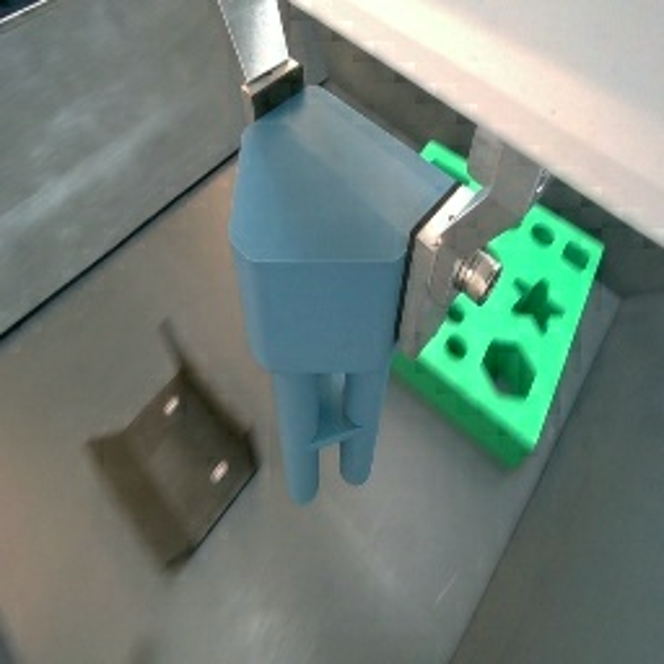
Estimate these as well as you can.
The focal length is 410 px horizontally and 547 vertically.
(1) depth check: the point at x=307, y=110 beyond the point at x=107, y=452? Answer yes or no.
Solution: no
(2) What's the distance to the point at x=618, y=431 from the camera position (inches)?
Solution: 15 inches
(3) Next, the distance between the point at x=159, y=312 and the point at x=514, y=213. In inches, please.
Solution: 18 inches
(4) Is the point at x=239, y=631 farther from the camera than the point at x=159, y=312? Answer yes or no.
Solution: no
